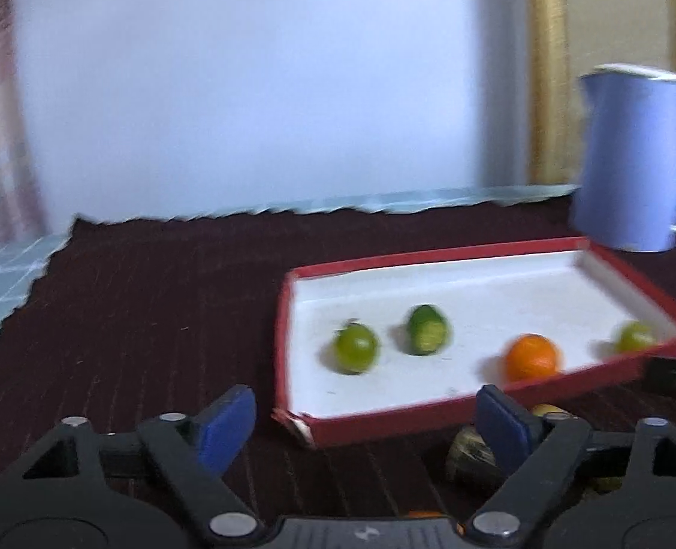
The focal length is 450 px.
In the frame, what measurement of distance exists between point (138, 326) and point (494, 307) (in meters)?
0.34

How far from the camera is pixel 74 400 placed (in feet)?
1.03

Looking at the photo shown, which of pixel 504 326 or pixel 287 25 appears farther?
pixel 287 25

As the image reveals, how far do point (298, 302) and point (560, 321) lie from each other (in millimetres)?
238

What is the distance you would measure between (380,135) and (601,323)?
0.69 meters

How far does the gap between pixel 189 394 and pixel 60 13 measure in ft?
3.51

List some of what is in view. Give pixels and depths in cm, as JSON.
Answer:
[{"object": "green tomato", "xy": [356, 348], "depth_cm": 31.7}, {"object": "white floor", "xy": [521, 279], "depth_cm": 42.9}, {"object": "orange fruit", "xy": [533, 358], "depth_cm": 27.8}, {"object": "cut green fruit", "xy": [428, 330], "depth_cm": 33.2}, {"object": "blue kettle", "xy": [640, 156], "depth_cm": 44.7}]

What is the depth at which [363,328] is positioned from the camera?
32.8cm

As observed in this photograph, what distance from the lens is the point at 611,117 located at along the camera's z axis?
459 millimetres

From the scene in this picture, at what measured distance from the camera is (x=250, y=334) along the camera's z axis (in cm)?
38.9

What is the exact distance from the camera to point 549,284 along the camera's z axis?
418mm

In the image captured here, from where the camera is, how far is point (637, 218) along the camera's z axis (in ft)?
1.55

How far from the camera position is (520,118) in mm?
843

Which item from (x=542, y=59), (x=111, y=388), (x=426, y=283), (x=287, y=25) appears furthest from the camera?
(x=287, y=25)

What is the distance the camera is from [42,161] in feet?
3.25

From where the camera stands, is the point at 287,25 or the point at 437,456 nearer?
the point at 437,456

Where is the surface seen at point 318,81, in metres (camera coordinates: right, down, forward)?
(-0.046, -0.410, 0.895)

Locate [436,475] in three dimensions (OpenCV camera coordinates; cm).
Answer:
(5.6, 11.6, 23.7)
